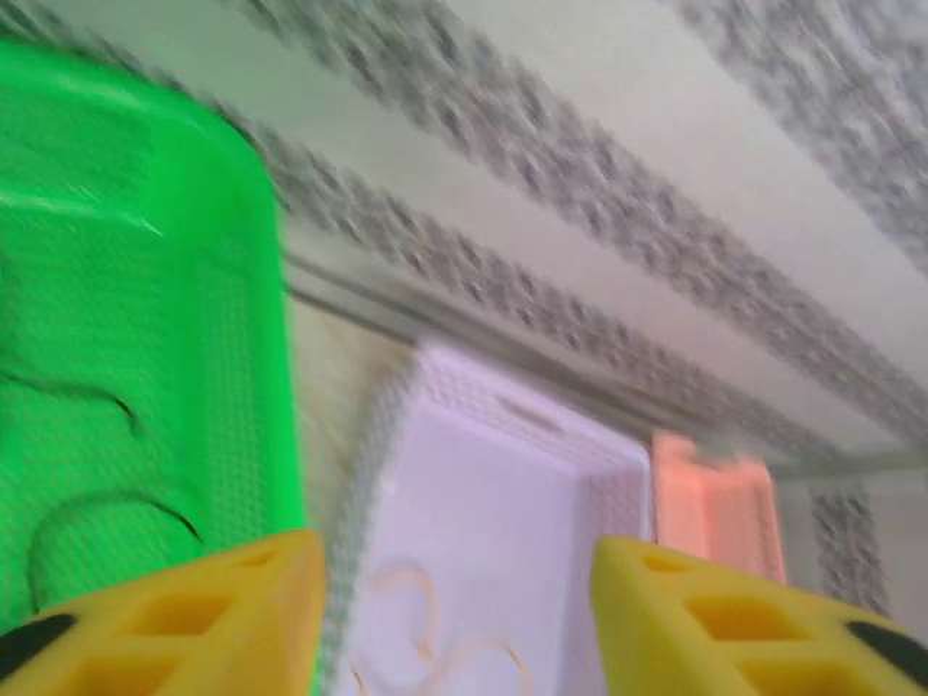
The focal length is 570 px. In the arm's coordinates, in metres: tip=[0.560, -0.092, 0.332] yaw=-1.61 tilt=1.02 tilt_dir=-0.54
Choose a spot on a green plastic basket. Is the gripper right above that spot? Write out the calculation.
Green plastic basket: at (147, 376)
Spot straight below the gripper: (123, 575)
Gap right in the picture: about -0.011 m, ignoring height (the point only appears right of the landing spot because of the viewpoint)
Gap up in the picture: about 0.116 m
Picture right, in the arm's axes = (cos(yaw), sin(yaw)) = (cos(-1.61), sin(-1.61)) = (-0.039, -0.999)
Picture up, in the arm's axes = (-sin(yaw), cos(yaw)) = (0.999, -0.039)
Move = gap right * picture right + gap up * picture up = -0.011 * (-0.039, -0.999) + 0.116 * (0.999, -0.039) = (0.116, 0.006) m
Target = tip + move = (0.560, -0.092) + (0.116, 0.006) = (0.676, -0.086) m
Length of the move = sqrt(0.116^2 + 0.006^2) = 0.116 m
Lined up (within 0.02 m)? 0.116 >= 0.02, so no
